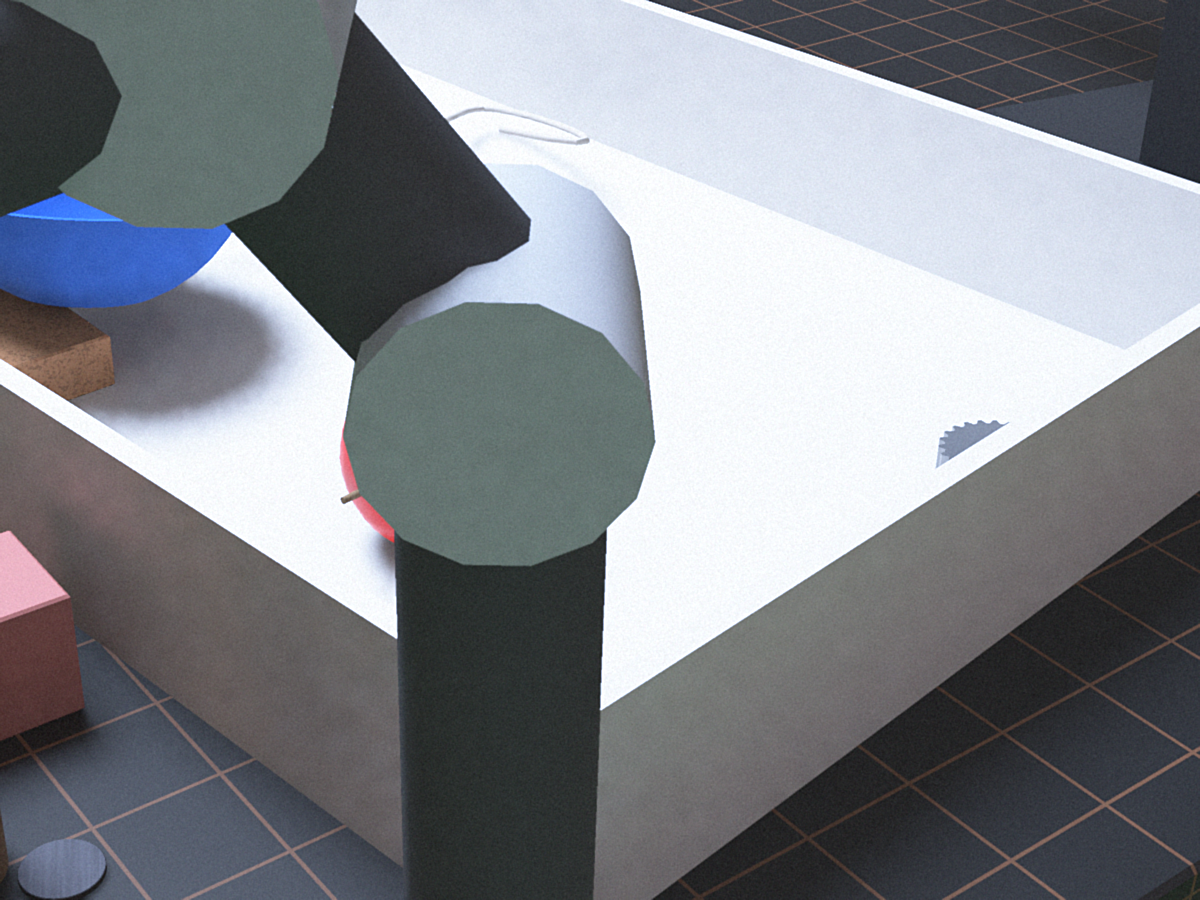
Query: Where along the depth axis is the coin at (62, 870), counting from the camera?
a) 27.4 cm
b) 185.5 cm
c) 51.9 cm
d) 98.1 cm
Result: c
Query: How far away does the point at (211, 442) sit from the point where this was shot?
a) 38.9 cm
b) 70.2 cm
c) 21.6 cm
Result: b
Query: What's the distance to the point at (118, 805) from the camera position?
a) 54.4 cm
b) 147.7 cm
c) 89.6 cm
Result: a
Query: Is it the point at (623, 123) or the point at (969, 151) that's farther from the camera?
a) the point at (969, 151)
b) the point at (623, 123)
Result: b
Query: How far is the point at (221, 275) from me, looking through this camera?
a) 81.4 cm
b) 25.4 cm
c) 45.4 cm
Result: a
